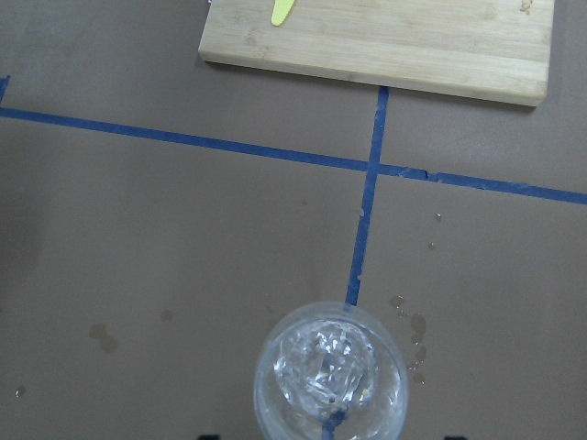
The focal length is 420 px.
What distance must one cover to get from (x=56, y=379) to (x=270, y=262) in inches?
8.62

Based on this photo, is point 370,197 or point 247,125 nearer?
point 370,197

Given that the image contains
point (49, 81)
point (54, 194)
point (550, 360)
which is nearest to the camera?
point (550, 360)

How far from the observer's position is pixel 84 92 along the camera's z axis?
1.454 feet

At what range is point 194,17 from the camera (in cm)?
45.0

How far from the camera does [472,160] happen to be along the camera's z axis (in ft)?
1.281

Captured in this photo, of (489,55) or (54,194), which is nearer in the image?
(489,55)

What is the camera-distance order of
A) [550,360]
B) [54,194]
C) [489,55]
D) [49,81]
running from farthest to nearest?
1. [49,81]
2. [54,194]
3. [489,55]
4. [550,360]

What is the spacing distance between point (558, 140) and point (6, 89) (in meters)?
0.558

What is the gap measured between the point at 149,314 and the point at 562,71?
448 mm

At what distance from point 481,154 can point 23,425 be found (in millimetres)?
480

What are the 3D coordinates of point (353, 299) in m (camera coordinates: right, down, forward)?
(0.052, 0.071, 0.373)

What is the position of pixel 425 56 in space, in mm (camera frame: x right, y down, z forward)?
(123, -153, 399)

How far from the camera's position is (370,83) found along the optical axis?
41.5 centimetres

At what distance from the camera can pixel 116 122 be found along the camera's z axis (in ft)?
1.417

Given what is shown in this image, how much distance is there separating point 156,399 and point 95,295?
0.362 ft

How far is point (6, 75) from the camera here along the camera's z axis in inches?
17.97

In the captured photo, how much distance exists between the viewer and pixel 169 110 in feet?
1.408

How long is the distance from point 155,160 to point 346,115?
0.631ft

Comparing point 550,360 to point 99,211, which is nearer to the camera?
point 550,360

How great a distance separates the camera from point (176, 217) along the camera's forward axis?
0.404m

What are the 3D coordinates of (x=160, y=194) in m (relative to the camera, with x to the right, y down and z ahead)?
(-0.130, -0.023, 0.411)

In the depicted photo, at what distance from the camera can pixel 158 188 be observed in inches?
16.23
